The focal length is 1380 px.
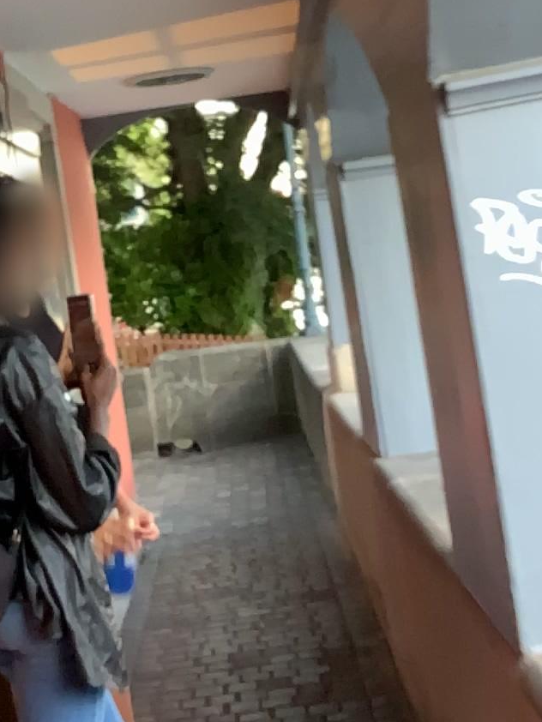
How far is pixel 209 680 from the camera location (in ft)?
15.3

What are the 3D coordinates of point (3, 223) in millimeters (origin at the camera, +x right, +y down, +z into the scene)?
(-472, -244, 2419)

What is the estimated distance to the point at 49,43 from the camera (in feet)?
14.9

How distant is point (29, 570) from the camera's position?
2.28 metres

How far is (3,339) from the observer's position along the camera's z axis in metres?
2.23

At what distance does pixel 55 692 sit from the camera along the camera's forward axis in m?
2.35

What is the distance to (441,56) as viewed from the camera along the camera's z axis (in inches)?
89.1

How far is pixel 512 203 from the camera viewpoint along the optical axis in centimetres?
216

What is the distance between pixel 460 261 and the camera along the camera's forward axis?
6.96 ft

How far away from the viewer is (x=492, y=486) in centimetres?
218
